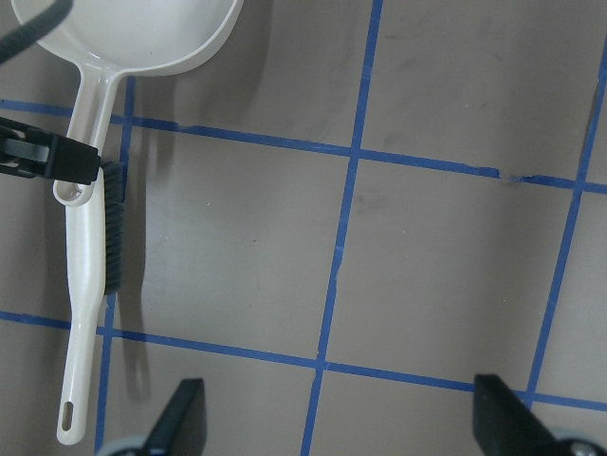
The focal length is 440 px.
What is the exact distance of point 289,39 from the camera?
45.1cm

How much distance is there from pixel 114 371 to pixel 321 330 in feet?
0.81

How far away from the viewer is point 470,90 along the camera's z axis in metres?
0.45

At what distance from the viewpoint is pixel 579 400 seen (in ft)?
1.61

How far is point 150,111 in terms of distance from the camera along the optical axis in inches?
18.35

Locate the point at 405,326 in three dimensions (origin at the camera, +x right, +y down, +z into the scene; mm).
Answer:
(107, 112, 487)

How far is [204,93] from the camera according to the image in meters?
0.46

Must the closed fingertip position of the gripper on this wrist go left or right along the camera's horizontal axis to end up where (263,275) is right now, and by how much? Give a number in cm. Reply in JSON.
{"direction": "left", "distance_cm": 6.2}

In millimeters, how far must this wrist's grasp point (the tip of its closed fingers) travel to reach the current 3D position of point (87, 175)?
266

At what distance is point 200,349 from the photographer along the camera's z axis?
0.50 meters

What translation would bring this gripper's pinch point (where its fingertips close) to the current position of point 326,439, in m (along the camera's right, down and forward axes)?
(0.010, 0.188, 0.348)

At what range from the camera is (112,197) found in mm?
466

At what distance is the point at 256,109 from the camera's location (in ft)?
1.51

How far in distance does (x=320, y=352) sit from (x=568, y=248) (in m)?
0.29

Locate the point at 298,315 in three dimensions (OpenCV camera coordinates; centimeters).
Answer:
(-1.2, 10.1, 49.0)

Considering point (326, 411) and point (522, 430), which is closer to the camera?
point (522, 430)

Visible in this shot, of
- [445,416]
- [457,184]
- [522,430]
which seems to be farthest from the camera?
[445,416]

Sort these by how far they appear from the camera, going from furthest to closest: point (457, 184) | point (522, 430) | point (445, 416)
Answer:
1. point (445, 416)
2. point (457, 184)
3. point (522, 430)

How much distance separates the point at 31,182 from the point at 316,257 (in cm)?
32.3

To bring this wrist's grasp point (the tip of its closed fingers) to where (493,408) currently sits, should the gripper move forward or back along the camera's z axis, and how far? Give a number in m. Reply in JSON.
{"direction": "back", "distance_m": 0.029}

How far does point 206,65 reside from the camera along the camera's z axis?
0.46 metres

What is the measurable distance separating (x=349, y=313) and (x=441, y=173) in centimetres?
18.1

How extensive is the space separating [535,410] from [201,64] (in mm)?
528

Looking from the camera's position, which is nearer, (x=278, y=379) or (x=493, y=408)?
(x=493, y=408)

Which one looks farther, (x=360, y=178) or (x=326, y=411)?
(x=326, y=411)

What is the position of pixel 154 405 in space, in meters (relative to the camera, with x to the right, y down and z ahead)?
(-0.181, 0.210, 0.510)

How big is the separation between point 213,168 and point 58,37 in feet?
0.63
